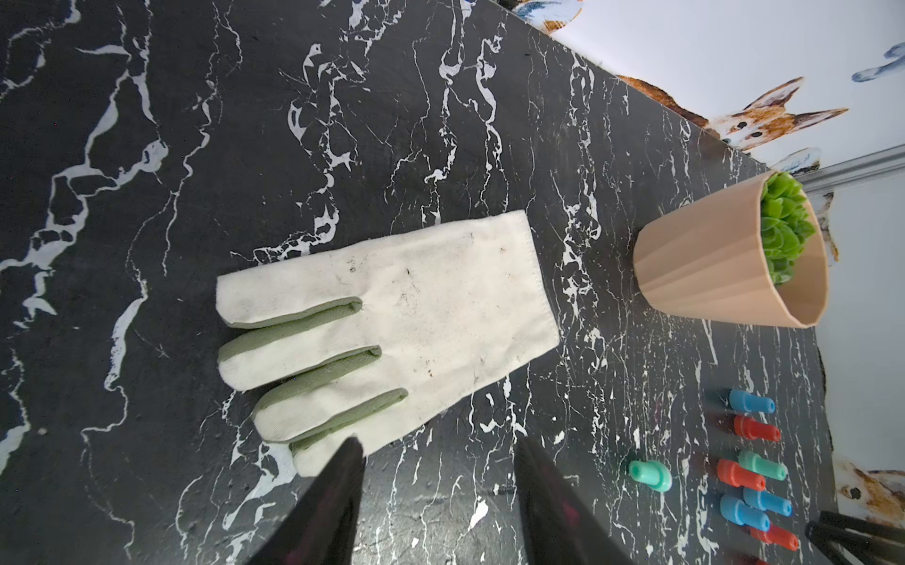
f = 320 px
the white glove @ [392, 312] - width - 13.6 cm
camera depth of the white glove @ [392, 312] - 23.4 cm
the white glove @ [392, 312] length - 25.7 cm
